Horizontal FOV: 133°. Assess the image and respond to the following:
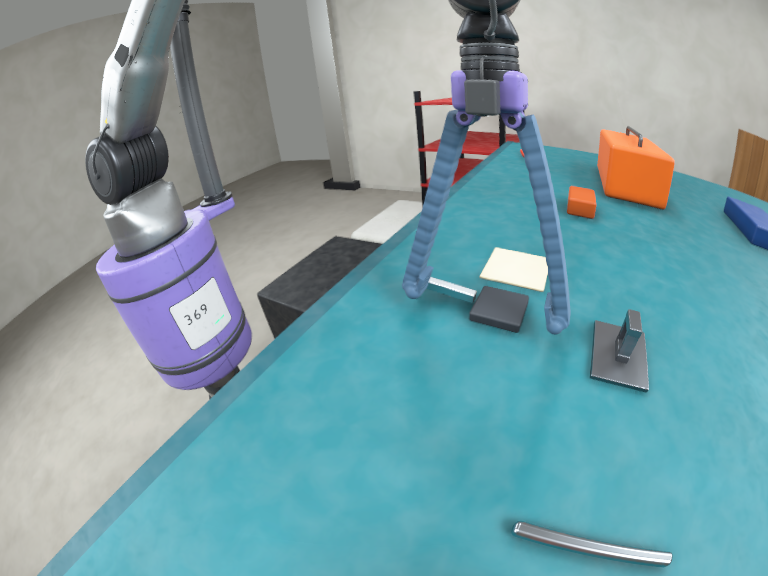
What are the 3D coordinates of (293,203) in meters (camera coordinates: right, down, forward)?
(-1.133, -1.058, 3.933)

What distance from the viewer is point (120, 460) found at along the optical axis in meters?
1.149

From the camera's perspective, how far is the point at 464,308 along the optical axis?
0.517m

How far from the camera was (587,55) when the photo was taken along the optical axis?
6.515 ft

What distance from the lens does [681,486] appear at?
0.686 ft

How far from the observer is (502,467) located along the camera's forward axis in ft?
0.965

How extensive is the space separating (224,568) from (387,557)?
0.542 ft

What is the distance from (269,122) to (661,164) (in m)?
6.995

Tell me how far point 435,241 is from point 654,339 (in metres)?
0.486

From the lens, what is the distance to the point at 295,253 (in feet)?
9.050

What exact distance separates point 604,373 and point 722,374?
235 mm

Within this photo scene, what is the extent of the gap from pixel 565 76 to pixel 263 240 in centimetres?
327.3

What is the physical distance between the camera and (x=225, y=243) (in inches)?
125.13

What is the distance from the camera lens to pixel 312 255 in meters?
1.903

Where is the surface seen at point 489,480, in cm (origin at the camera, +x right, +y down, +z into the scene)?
(10.7, 19.6, 28.5)

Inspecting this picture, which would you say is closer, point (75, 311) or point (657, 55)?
point (657, 55)

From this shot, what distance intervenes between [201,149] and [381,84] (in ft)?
10.473

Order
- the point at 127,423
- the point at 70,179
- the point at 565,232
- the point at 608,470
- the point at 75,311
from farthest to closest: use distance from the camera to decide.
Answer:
the point at 70,179
the point at 75,311
the point at 127,423
the point at 565,232
the point at 608,470

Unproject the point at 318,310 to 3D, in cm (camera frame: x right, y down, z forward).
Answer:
(-11.2, 3.8, 55.5)

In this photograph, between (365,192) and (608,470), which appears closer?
(608,470)

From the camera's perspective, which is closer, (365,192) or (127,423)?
(127,423)

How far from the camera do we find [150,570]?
19.5cm

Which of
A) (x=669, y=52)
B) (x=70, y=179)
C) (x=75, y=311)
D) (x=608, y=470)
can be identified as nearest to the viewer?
(x=608, y=470)
